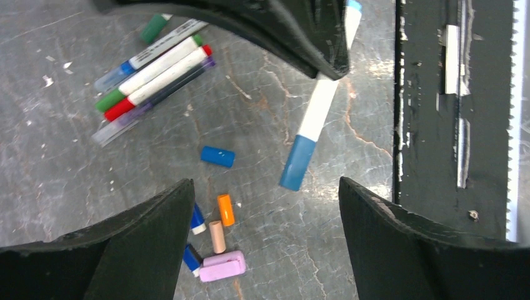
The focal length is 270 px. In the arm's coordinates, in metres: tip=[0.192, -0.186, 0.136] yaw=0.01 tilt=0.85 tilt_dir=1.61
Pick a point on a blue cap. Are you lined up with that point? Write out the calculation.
Blue cap: pixel (302, 149)
Spot straight below the gripper: (270, 164)
Error right in the image ~ 0.020 m
Error up in the image ~ 0.019 m
Image right, in the arm's axes = (cos(yaw), sin(yaw)) = (cos(0.01), sin(0.01)) = (1.000, 0.010)
Image up, in the arm's axes = (-sin(yaw), cos(yaw)) = (-0.010, 1.000)
Move = error right * image right + error up * image up = 0.020 * (1.000, 0.010) + 0.019 * (-0.010, 1.000) = (0.020, 0.019) m
Goal = tip + move = (0.192, -0.186) + (0.020, 0.019) = (0.212, -0.167) m
Length of the move = sqrt(0.020**2 + 0.019**2) = 0.028 m
Lined up (within 0.02 m)? 0.028 >= 0.02, so no
